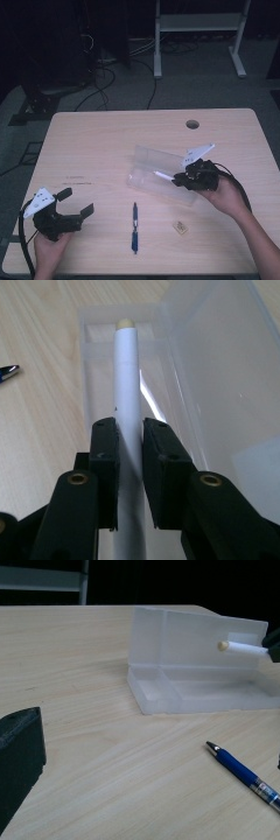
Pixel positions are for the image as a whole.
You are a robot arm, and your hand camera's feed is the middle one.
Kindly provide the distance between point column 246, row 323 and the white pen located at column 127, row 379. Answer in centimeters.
About 8.6 centimeters.
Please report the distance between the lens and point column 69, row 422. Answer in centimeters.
About 18.6 centimeters.
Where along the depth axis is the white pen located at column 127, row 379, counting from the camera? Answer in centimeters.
About 9.7 centimeters.
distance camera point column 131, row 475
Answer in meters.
About 0.086 meters.
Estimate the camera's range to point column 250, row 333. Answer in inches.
About 5.6 inches.
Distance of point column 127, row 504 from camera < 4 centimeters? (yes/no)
No.
